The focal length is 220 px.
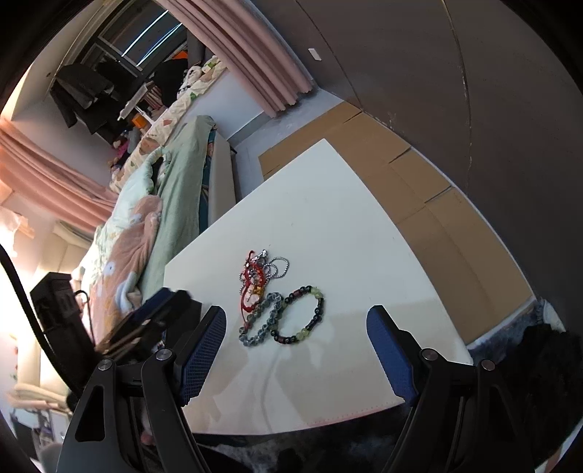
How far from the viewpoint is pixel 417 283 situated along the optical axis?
0.573 feet

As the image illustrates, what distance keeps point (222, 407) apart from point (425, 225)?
0.695 meters

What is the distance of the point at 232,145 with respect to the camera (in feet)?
5.433

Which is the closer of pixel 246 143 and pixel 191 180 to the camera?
pixel 191 180

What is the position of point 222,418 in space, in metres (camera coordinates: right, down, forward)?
(-0.093, 0.217, 0.218)

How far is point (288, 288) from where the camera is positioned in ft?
0.842

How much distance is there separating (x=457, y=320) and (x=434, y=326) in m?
0.460

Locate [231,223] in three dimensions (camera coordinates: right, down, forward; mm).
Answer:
(-109, -47, 379)

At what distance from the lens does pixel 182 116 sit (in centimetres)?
132.6

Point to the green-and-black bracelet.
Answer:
[306,317]

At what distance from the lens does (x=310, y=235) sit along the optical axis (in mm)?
269

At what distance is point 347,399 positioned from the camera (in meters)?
0.163

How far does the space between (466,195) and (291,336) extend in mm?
702

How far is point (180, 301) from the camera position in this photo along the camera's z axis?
0.577ft

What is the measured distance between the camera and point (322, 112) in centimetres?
121.1

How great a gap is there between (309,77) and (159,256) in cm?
159.6

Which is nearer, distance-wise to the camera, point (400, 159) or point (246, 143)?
point (400, 159)
